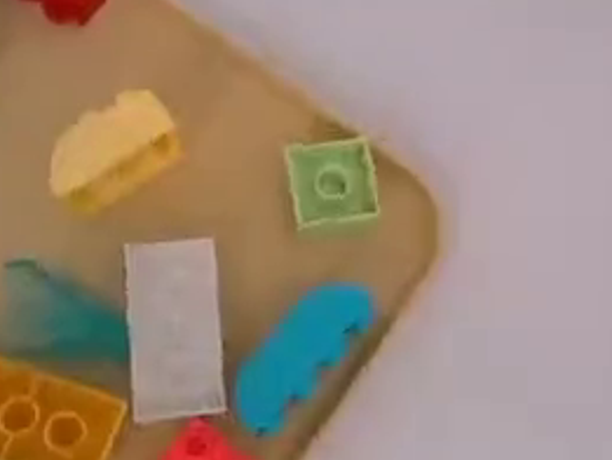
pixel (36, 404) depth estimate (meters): 0.33
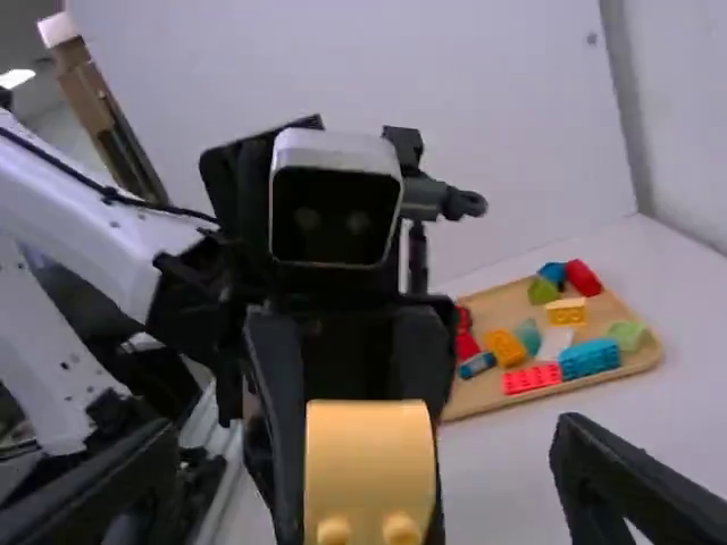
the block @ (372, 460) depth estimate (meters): 0.10
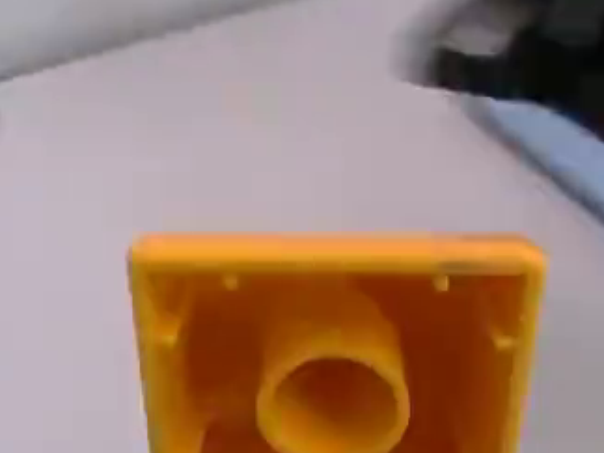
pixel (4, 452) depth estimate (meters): 0.31
